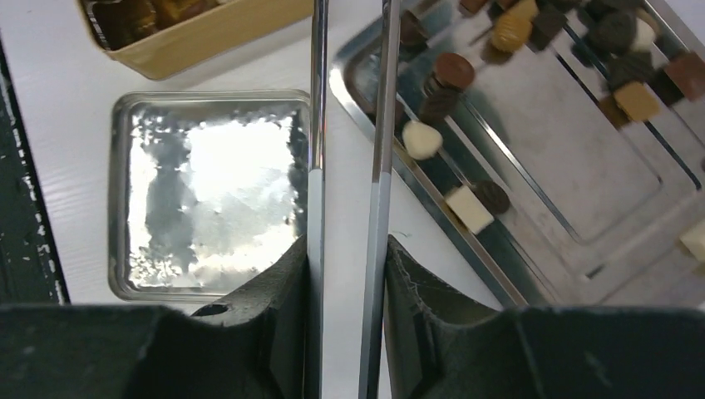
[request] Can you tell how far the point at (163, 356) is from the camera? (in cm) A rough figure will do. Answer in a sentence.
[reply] From the viewpoint of this photo, the point at (163, 356) is 4 centimetres away.
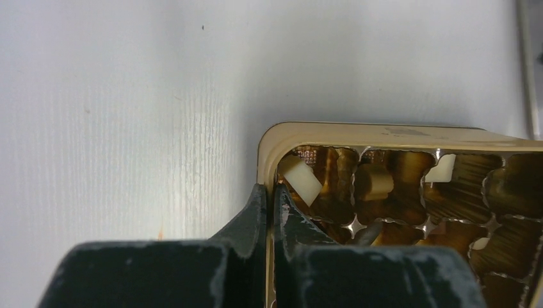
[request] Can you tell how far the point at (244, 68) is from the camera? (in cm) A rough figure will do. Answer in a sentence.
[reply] From the viewpoint of this photo, the point at (244, 68) is 19 centimetres away.
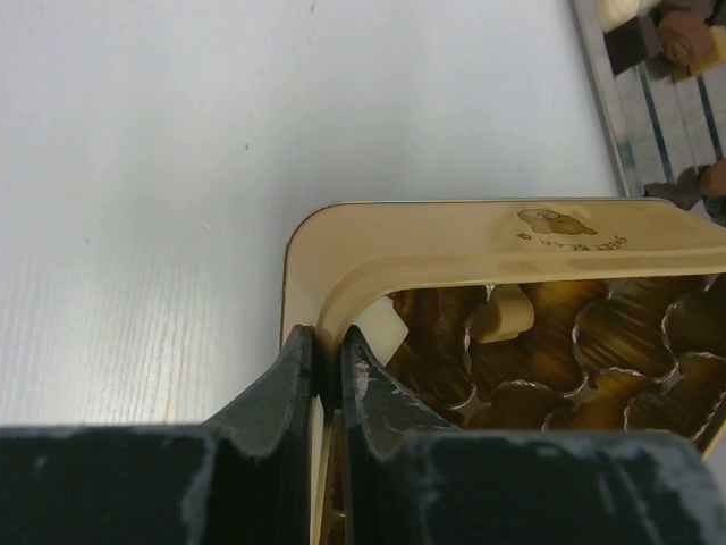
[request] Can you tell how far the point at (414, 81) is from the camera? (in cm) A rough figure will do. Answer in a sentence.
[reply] From the viewpoint of this photo, the point at (414, 81) is 29 centimetres away.
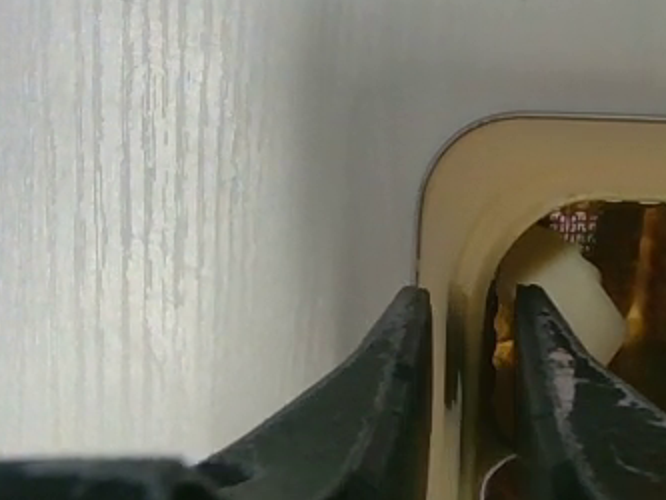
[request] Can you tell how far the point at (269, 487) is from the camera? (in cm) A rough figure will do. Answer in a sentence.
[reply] From the viewpoint of this photo, the point at (269, 487) is 7 centimetres away.
